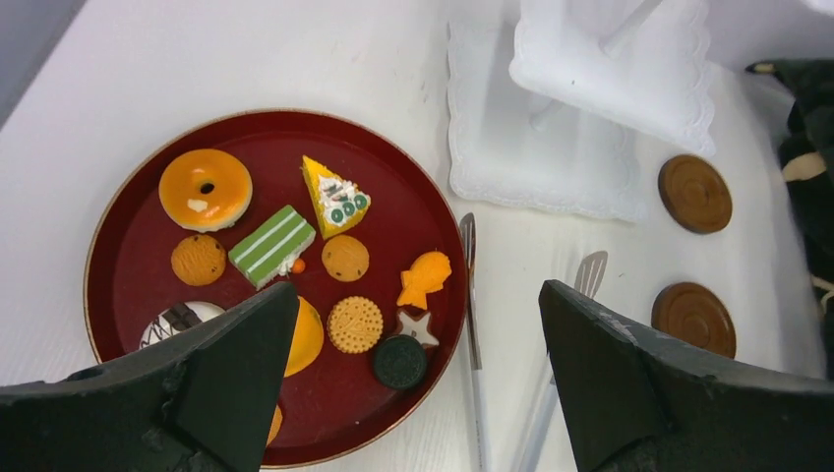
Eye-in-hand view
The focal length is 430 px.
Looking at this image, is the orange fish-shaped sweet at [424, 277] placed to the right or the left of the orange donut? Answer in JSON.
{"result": "right"}
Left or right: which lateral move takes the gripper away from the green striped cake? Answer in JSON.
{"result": "right"}
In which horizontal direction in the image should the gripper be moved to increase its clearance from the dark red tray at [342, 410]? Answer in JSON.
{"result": "right"}
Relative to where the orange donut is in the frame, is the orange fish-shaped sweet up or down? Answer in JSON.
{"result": "down"}
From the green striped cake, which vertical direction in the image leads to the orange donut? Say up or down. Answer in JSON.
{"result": "up"}
